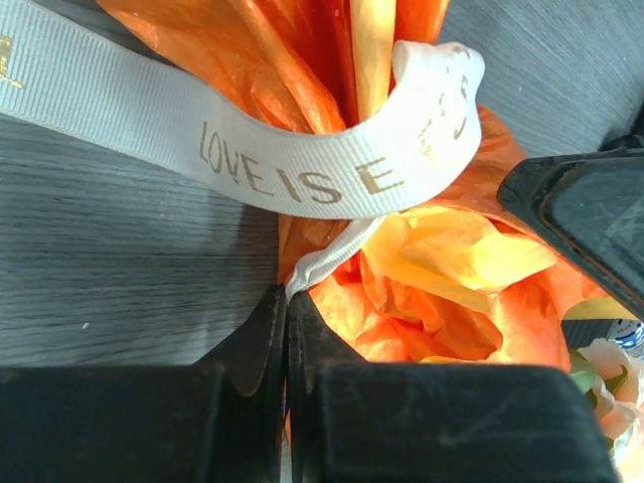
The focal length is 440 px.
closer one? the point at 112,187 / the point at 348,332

It's the point at 112,187.

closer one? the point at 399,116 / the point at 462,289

It's the point at 399,116.

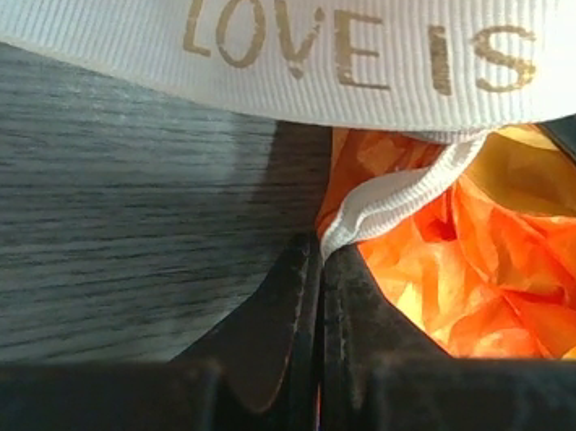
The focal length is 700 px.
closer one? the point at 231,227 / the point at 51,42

It's the point at 51,42.

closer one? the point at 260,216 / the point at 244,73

It's the point at 244,73.

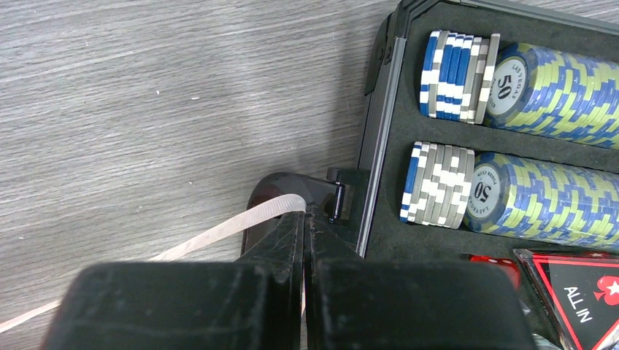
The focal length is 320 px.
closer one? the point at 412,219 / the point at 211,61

It's the point at 412,219.

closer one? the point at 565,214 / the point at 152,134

It's the point at 565,214.

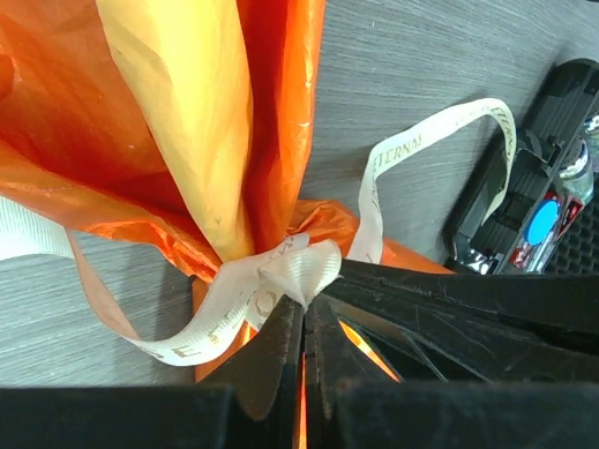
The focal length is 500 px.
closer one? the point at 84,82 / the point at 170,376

It's the point at 84,82.

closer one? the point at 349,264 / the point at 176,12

It's the point at 176,12.

